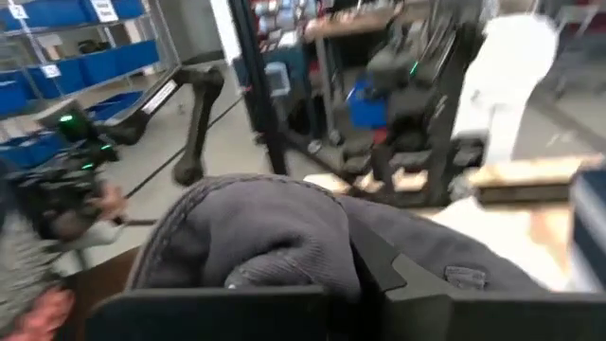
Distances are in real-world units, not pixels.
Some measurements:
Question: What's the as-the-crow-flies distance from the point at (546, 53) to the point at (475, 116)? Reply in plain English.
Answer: 0.41 meters or so.

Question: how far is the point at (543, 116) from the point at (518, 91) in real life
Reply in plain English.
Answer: The distance is about 1.31 meters.

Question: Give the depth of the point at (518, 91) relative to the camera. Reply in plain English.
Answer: Close to 1.50 meters.

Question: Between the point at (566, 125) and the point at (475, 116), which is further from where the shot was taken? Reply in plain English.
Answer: Probably the point at (566, 125).

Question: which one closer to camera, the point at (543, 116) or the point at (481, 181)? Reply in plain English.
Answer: The point at (481, 181) is nearer.

